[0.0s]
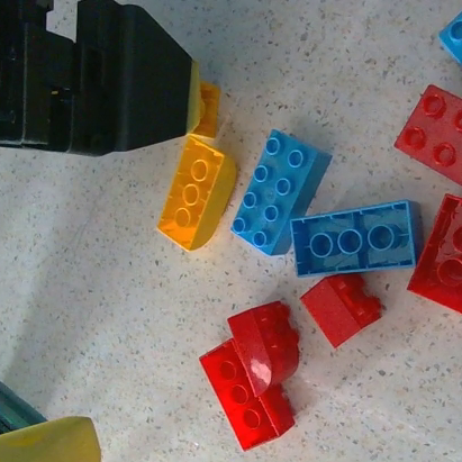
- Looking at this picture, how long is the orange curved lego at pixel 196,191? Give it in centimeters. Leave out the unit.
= 6.3
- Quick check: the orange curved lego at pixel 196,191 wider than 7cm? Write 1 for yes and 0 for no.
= 0
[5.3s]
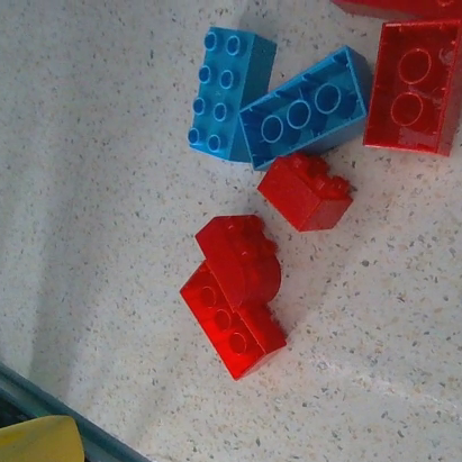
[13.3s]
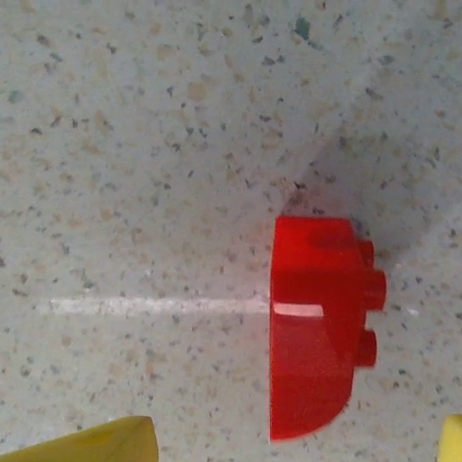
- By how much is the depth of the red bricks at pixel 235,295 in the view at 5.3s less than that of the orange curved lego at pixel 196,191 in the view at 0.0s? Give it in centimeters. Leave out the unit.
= 4.8
